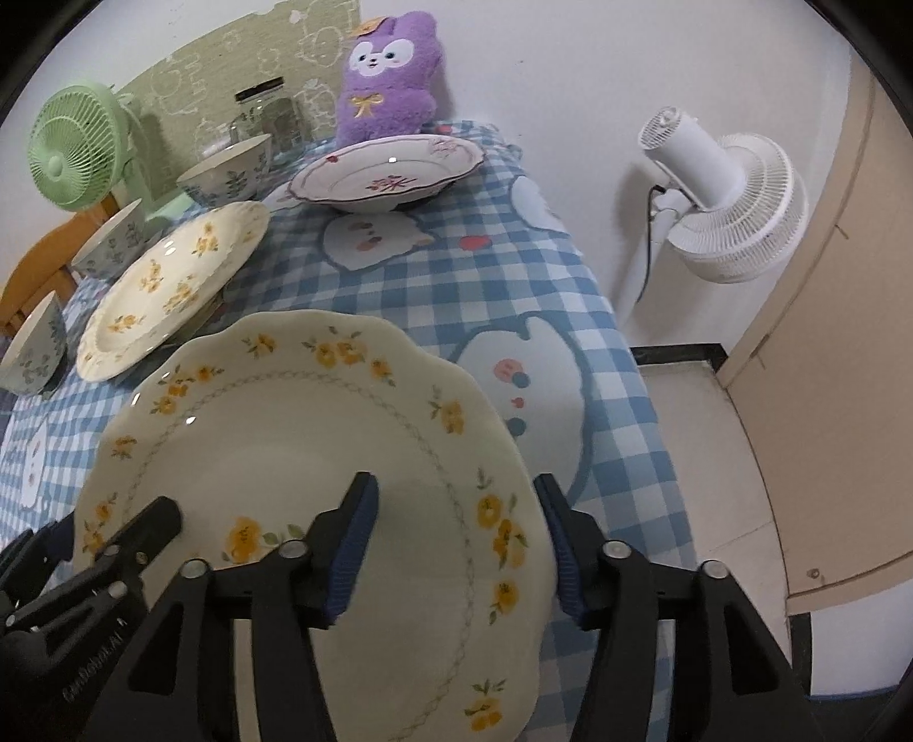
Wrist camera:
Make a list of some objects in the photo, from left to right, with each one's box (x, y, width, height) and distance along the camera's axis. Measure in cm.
1. floral bowl: [176, 134, 96, 74], 25.9 cm
2. white plate: [289, 134, 195, 79], 29.6 cm

